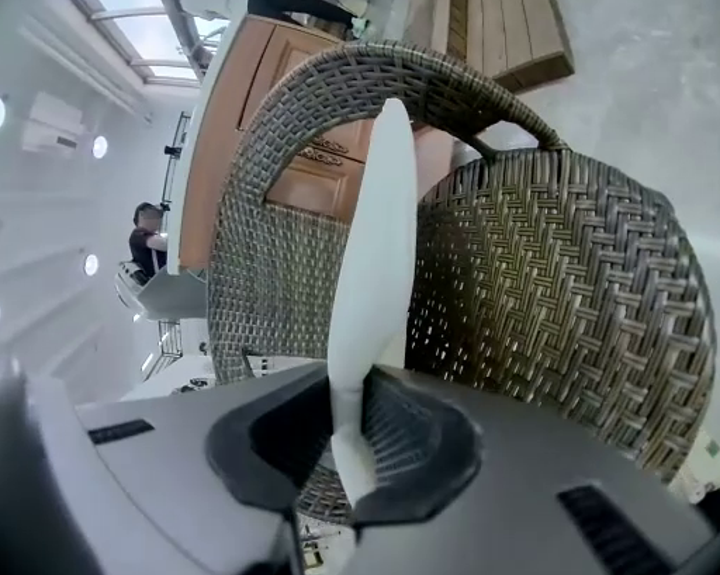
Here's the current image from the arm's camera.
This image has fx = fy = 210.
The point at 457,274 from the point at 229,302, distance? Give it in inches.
That's roughly 14.6 in.
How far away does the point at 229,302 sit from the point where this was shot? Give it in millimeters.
Depth: 355 mm.
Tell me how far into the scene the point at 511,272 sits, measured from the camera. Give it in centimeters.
Roughly 15.5 cm from the viewpoint.
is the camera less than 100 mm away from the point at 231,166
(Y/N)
N
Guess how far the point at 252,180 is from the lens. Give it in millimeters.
Maybe 282 mm.
